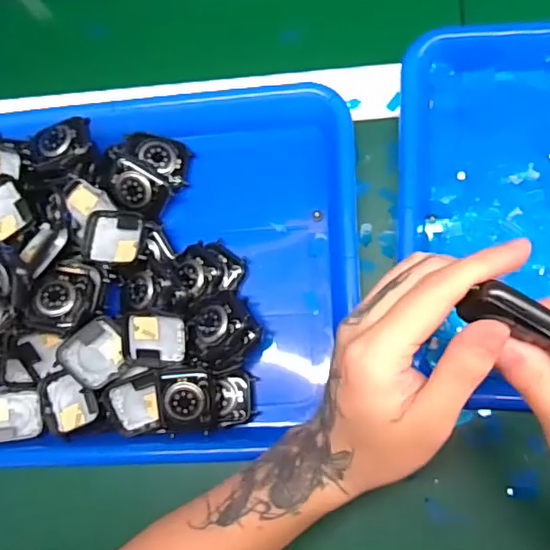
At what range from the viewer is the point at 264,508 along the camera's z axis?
276 millimetres

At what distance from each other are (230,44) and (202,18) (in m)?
0.067

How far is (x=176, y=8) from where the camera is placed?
3.464 feet

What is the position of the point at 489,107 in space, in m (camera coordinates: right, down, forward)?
(0.149, -0.115, 0.378)

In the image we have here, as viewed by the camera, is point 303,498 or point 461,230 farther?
point 461,230

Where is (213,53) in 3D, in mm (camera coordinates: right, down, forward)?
(-115, -423, 1126)

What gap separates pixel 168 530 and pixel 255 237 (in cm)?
19.8

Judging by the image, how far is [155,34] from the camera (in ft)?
3.505

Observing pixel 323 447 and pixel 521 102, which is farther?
pixel 521 102

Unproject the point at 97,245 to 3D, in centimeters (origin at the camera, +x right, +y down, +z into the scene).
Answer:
(-11.9, -1.9, 39.2)

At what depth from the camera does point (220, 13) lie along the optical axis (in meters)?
1.081

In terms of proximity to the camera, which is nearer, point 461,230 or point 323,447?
point 323,447

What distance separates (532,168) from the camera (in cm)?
35.9

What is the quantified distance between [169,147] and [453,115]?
200 millimetres

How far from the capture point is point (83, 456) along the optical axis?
0.371 m

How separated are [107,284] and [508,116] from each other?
297mm

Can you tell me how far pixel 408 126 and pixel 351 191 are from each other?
0.190 feet

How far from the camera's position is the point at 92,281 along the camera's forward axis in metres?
0.379

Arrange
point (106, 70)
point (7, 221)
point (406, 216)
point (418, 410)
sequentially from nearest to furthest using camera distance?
point (418, 410)
point (406, 216)
point (7, 221)
point (106, 70)

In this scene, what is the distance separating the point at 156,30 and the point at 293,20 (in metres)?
0.255

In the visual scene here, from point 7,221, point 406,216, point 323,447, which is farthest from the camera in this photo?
point 7,221

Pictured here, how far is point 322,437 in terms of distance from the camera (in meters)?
0.267

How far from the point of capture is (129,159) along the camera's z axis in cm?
39.6
